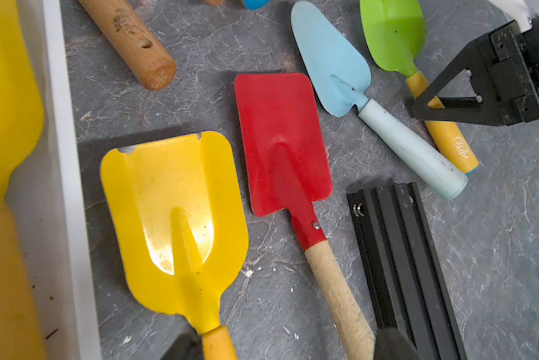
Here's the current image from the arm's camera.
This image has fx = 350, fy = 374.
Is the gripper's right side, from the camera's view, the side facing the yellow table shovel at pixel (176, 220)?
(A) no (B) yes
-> (A)
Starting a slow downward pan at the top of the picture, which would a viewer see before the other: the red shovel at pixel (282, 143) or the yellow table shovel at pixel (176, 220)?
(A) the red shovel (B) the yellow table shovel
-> (A)
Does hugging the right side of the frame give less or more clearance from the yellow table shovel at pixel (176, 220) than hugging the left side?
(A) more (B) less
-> (A)
